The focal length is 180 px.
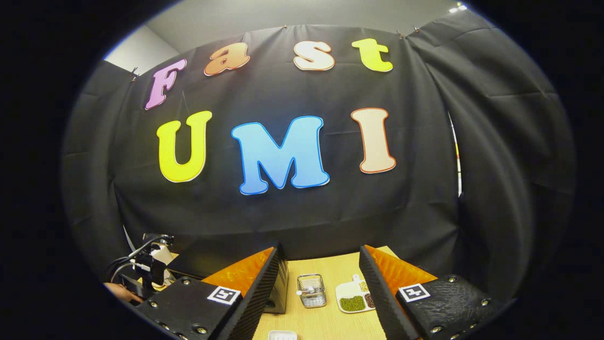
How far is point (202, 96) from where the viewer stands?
627 millimetres

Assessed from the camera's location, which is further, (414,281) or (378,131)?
(378,131)

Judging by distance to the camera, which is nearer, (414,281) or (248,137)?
(414,281)

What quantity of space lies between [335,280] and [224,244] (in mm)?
470

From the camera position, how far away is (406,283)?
67 millimetres

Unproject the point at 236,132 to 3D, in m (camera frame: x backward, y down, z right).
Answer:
(-0.631, -0.166, -0.257)

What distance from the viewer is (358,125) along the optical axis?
2.101 feet

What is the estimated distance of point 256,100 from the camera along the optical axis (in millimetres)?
635

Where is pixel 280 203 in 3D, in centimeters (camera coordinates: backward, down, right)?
(-62.9, 13.8, -8.2)

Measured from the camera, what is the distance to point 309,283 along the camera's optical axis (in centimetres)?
41.1

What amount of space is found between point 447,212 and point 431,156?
298 millimetres

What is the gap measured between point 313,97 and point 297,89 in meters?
0.07

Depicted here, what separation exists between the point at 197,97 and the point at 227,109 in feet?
0.64

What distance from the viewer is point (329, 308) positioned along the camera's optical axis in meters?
0.34

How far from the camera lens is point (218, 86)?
63.0 cm

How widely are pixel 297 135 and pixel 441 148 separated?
62.7 centimetres

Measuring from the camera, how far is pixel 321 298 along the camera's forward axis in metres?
0.37

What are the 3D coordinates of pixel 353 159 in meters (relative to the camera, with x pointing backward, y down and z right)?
(-0.636, -0.046, 0.192)

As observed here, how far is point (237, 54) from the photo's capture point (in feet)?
2.08

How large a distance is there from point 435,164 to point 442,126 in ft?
0.67
